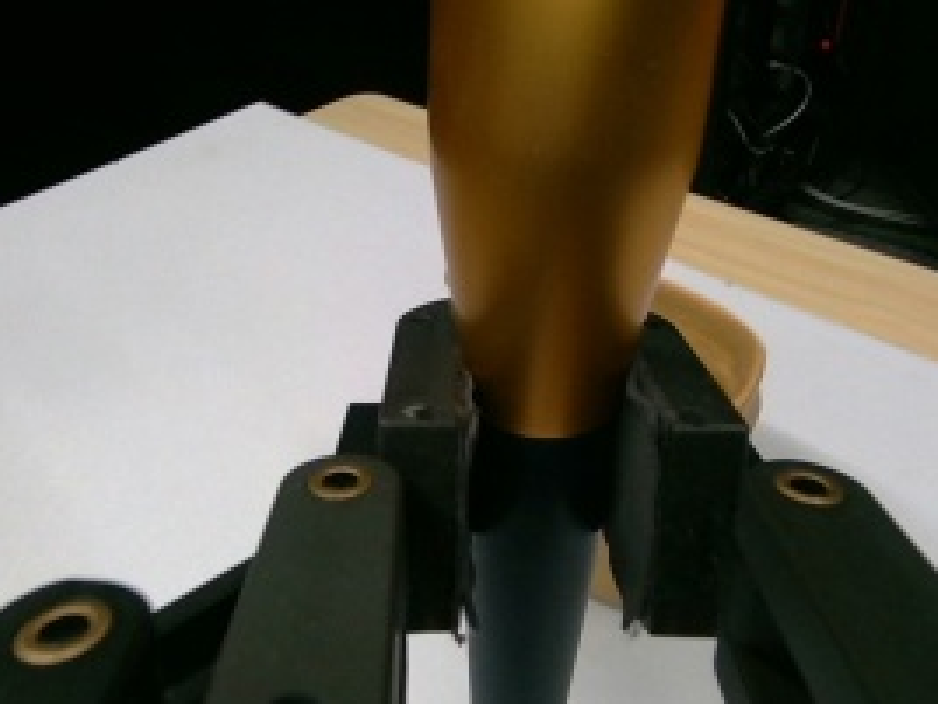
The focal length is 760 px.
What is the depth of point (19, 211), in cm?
48.4
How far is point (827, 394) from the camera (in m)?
0.295
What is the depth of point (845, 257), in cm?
40.0
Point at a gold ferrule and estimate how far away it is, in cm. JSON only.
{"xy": [572, 43], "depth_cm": 6.0}
